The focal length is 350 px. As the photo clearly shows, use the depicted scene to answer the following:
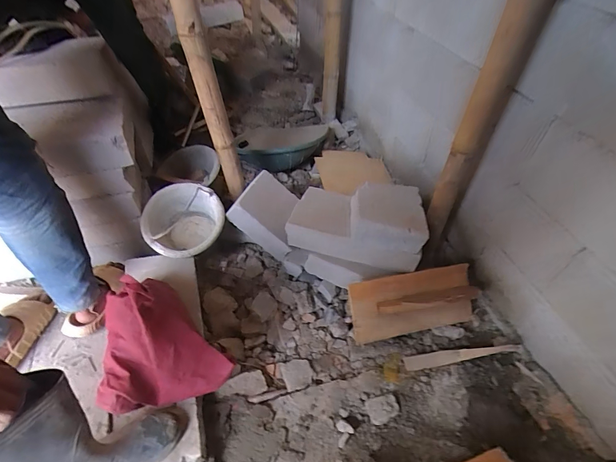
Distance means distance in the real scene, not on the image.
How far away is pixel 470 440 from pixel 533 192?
2.150 feet

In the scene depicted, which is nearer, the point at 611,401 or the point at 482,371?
the point at 611,401

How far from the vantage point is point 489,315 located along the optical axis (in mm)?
1149

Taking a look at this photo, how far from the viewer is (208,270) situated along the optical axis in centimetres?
124.7

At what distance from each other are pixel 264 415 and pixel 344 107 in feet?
5.139

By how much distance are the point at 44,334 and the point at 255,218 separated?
0.666 m

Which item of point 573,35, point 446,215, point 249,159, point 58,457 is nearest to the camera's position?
point 58,457

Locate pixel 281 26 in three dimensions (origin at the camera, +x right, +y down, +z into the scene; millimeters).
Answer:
(-184, -1417, 2413)

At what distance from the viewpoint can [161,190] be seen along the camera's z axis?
1239 mm

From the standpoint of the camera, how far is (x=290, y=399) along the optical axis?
38.40 inches

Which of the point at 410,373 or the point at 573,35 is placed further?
the point at 410,373

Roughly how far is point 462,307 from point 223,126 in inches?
36.37

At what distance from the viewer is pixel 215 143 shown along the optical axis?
1146mm

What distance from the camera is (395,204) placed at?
3.356 feet

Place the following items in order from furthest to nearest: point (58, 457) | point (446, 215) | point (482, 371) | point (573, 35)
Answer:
point (446, 215)
point (482, 371)
point (573, 35)
point (58, 457)

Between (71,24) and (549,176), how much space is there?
1.349 metres

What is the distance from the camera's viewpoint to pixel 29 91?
91.4 centimetres

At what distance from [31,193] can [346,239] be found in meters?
0.782

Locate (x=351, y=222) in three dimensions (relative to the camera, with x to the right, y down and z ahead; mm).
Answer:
(129, -27, 1044)

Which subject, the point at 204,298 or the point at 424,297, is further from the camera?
the point at 204,298

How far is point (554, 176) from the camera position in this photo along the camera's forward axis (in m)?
0.812

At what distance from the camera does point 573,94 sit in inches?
27.89

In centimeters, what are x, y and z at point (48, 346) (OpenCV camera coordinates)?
(-70.6, 31.5, 94.8)
